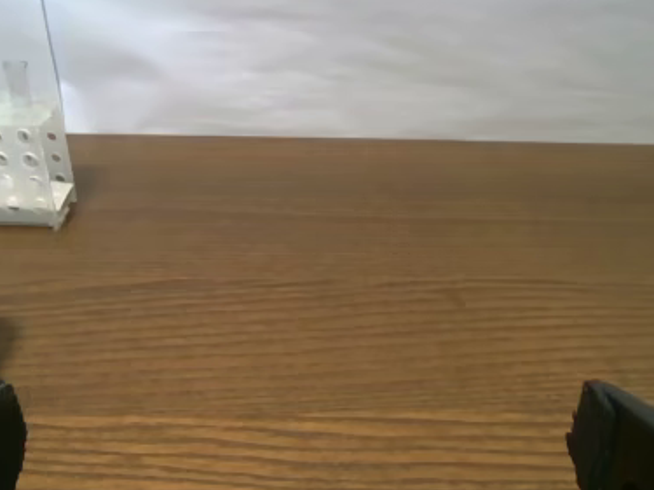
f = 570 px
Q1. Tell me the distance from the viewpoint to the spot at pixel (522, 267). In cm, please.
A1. The depth is 44.4cm.

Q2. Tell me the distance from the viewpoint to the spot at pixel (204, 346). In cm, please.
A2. The depth is 34.8cm.

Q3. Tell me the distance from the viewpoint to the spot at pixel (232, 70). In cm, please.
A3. The depth is 58.4cm.

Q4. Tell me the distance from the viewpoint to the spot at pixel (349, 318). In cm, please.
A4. The depth is 38.0cm.

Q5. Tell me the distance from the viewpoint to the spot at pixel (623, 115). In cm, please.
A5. The depth is 64.5cm.

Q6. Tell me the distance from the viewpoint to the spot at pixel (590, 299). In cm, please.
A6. The depth is 41.8cm.

